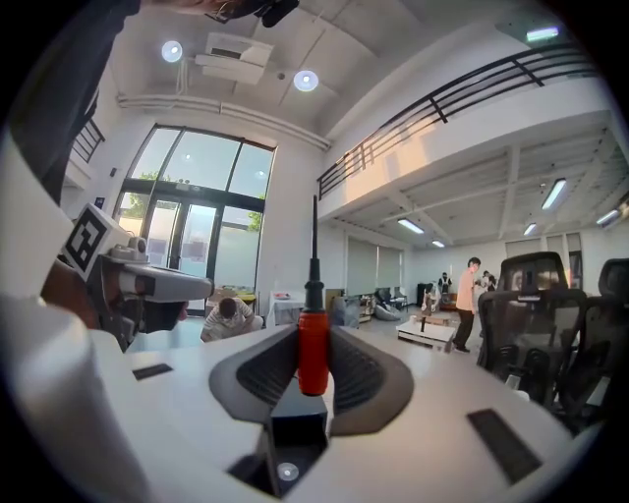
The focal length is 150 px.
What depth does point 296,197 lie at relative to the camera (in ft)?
11.99

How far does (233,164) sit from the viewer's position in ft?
10.18

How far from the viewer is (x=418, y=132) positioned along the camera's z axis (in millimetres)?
1614

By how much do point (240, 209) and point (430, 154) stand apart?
366.2 centimetres

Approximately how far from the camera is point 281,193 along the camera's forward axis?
3468 millimetres

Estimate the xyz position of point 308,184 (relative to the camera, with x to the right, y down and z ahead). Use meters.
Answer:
(-0.238, -1.883, 3.858)

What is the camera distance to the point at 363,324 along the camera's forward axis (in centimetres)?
410.1

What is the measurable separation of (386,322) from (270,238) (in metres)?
4.20

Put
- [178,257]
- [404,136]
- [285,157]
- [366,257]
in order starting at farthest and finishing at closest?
[366,257] → [285,157] → [178,257] → [404,136]

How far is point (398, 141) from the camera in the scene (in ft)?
6.25

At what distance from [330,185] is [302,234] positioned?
1457 millimetres

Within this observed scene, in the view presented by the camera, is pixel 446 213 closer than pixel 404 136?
No

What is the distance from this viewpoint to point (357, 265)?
4.80 metres

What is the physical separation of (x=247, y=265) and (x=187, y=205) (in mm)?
1938

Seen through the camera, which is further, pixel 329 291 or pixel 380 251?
pixel 380 251

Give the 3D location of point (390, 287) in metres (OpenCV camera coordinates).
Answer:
(3.156, 1.492, 5.861)

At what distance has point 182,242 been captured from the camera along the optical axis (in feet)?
8.23

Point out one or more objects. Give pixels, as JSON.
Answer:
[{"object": "screwdriver", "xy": [313, 345]}]
